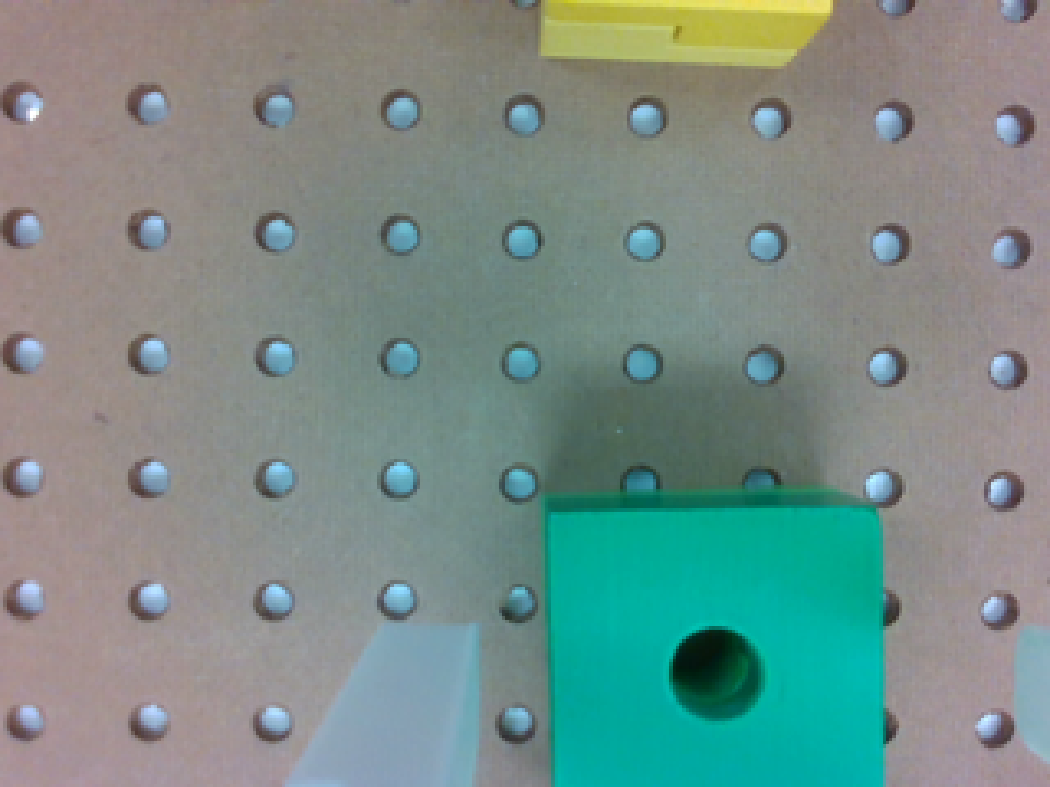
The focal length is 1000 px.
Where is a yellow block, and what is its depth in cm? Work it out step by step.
Position in the image: (651, 31)
Opposite edges: (543, 32), (815, 32)
Size in the image = 815 - 543 = 272 px
Physical size: about 5.0 cm
Depth = focal length * physical size / size in the image = 1000 * 5.0 / 272 = 18.4 cm
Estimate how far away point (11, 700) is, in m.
0.208
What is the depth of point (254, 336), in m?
0.207
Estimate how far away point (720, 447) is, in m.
0.210
